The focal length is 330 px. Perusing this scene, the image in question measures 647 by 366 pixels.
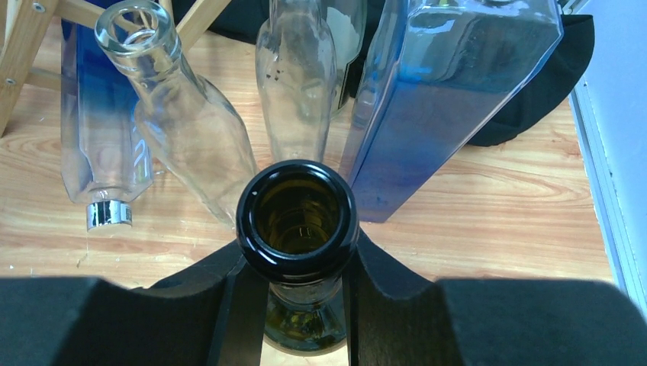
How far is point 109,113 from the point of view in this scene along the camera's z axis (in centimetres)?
30.0

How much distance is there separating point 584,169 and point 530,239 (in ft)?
0.417

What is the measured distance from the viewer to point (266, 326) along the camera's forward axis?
6.03 inches

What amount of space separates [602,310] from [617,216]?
54.9 cm

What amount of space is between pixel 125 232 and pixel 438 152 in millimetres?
330

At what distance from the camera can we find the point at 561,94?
388 millimetres

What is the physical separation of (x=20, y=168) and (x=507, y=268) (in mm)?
562

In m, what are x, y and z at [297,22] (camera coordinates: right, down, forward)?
(-0.013, -0.090, 0.185)

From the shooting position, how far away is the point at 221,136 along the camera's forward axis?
7.60 inches

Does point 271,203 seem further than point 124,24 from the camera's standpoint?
No

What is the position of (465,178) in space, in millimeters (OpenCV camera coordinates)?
(177, -4, 398)

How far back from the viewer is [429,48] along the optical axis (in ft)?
0.430

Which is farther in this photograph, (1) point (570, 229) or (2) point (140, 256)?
(1) point (570, 229)

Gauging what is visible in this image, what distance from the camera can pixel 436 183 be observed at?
39.3cm

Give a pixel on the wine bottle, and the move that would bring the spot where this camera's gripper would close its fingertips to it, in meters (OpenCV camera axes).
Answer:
(297, 217), offset (-0.002, -0.006, -0.025)

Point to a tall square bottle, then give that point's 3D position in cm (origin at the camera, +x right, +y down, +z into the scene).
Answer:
(451, 99), at (6.1, -3.8, 15.3)

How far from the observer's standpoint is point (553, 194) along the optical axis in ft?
1.301

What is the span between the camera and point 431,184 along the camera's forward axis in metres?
0.393

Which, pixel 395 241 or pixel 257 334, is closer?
pixel 257 334
